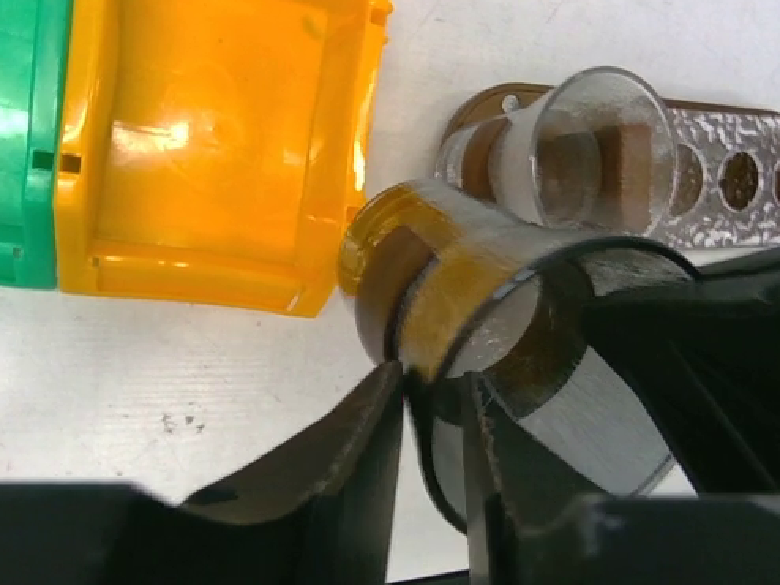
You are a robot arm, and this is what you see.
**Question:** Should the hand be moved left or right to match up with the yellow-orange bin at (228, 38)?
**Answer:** left

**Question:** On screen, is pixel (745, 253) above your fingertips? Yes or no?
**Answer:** Yes.

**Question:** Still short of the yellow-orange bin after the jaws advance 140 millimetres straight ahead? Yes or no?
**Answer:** Yes.

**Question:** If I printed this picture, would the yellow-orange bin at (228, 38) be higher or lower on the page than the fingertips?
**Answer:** Higher.

